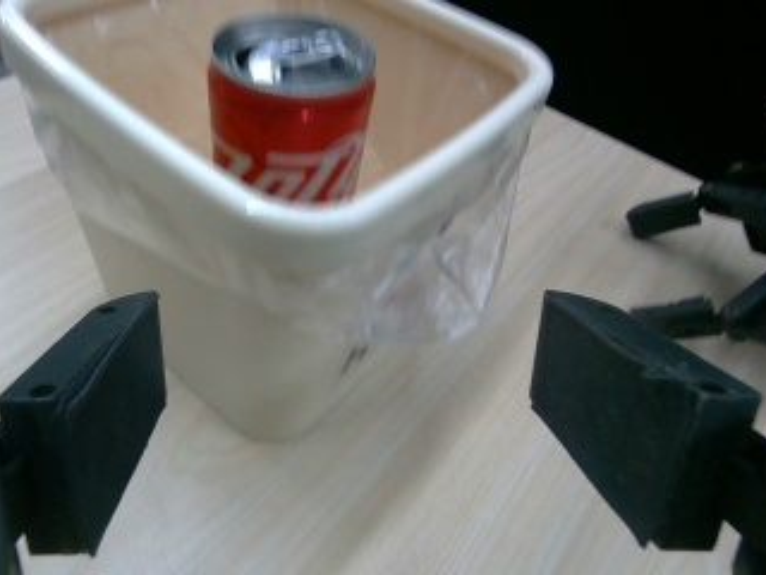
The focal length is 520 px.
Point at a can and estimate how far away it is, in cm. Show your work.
Position in the image: (290, 109)
Endpoints: (211, 109), (369, 109)
Size in pixels = 369 - 211 = 158 px
Actual size ~ 5.2 cm
Depth = focal length * actual size / size in pixels = 520 * 5.2 / 158 = 17.1 cm
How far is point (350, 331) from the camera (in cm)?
16.7
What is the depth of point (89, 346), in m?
0.076
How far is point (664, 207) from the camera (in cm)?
34.7
